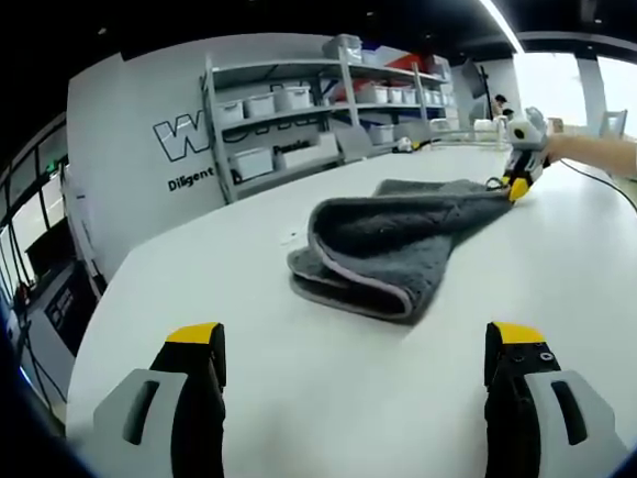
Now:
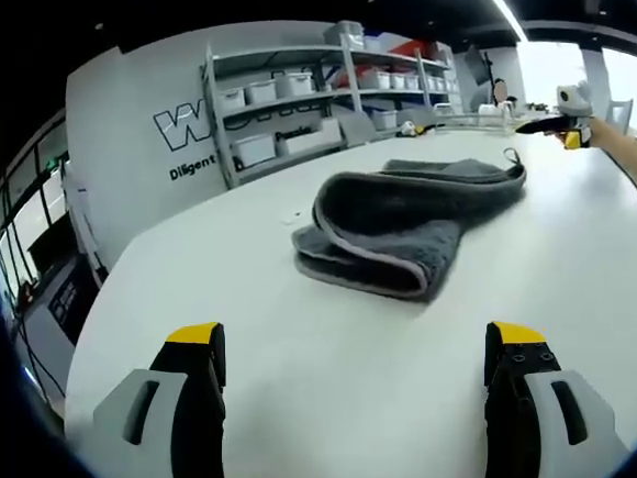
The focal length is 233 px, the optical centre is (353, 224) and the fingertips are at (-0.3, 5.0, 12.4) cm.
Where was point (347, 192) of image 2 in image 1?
[338, 216]
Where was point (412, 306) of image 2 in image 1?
[399, 327]
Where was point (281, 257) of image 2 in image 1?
[277, 277]
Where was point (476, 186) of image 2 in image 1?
[466, 208]
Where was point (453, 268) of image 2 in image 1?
[439, 290]
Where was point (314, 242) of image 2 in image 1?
[308, 264]
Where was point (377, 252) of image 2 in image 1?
[366, 276]
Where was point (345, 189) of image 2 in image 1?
[337, 214]
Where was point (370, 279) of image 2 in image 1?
[360, 302]
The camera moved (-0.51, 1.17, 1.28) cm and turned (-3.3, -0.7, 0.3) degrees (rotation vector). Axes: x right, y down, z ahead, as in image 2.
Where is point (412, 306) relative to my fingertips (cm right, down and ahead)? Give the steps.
Match in image 1: (399, 327)
Lens distortion: small
Without the rotation = (399, 327) rotated by (3.3, 0.7, -0.3) degrees = (401, 311)
Disparity in x = 401 - 412 = -11 px
Pixels from centre = 401 - 353 = 48 px
Depth = (focal length × move right - pixels from centre × move ahead) / disparity = (233 × (-0.51) - 48 × 1.28) / (-11) = (-118.83 - 61.44) / (-11) = -180.27 / (-11) = 16.4 cm
Right of the camera ≈ 4.4 cm
Down from the camera ≈ 6.1 cm
Offset = (right, down, depth) - fingertips = (4.4, 6.1, 16.4) - (-0.3, 5.0, 12.4) = (4.7, 1.1, 4.0) cm
Between the fingers? no
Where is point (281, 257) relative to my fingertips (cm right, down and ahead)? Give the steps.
Match in image 1: (277, 277)
Lens distortion: small
Without the rotation = (277, 277) rotated by (3.3, 0.7, -0.3) degrees = (281, 263)
Disparity in y = 263 - 257 = 6 px, too small to triangulate
Depth by eye ≈ 27.7 cm
Right of the camera ≈ -8.9 cm
Down from the camera ≈ 4.1 cm
Offset = (right, down, depth) - fingertips = (-8.9, 4.1, 27.7) - (-0.3, 5.0, 12.4) = (-8.6, -0.9, 15.3) cm
Between the fingers? no
